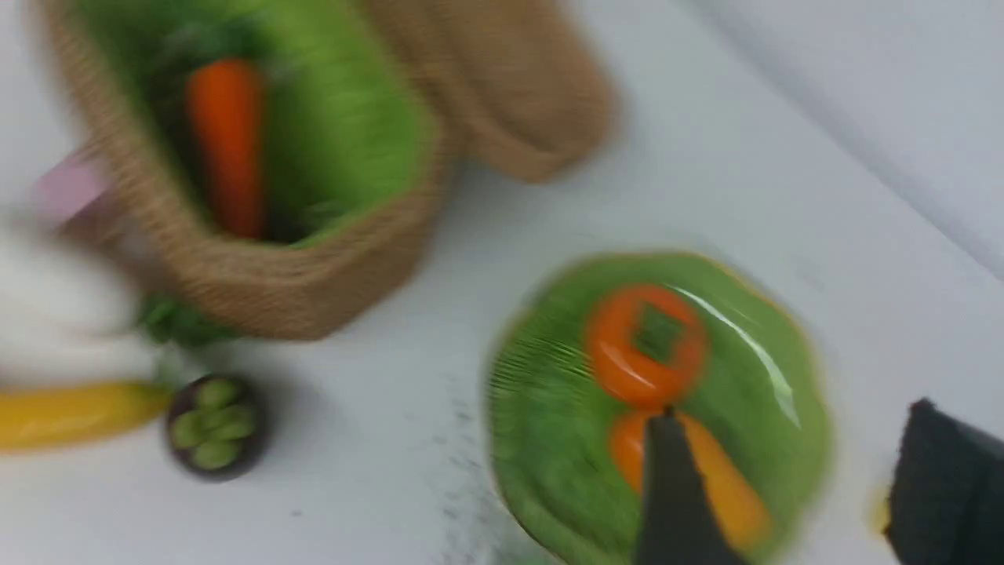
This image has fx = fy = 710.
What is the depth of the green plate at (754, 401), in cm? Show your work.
True size: about 24.3 cm
Edge pixels: (489, 410), (823, 407)
Size in pixels = sqrt((823 - 489)^2 + (410 - 407)^2) = 334 px
Depth = focal length * true size / size in pixels = 710 * 24.3 / 334 = 51.7 cm
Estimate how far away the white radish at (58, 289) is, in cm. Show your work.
True size: about 5.1 cm
Edge pixels: (47, 317), (78, 246)
Size in pixels = sqrt((78 - 47)^2 + (317 - 246)^2) = 77 px
Depth = focal length * true size / size in pixels = 710 * 5.1 / 77 = 47.0 cm
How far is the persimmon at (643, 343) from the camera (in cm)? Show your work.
True size: about 8.3 cm
Edge pixels: (591, 318), (700, 372)
Size in pixels = sqrt((700 - 591)^2 + (372 - 318)^2) = 122 px
Depth = focal length * true size / size in pixels = 710 * 8.3 / 122 = 48.3 cm
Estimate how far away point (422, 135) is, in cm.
42.5
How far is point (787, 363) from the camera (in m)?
0.522
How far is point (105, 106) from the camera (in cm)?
40.0
